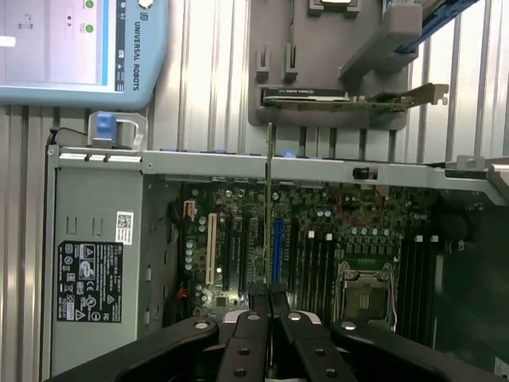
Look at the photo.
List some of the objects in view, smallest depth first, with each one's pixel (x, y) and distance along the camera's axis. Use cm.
blue tablet device: [103, 54]; 37.0 cm
green computer motherboard: [336, 251]; 39.6 cm

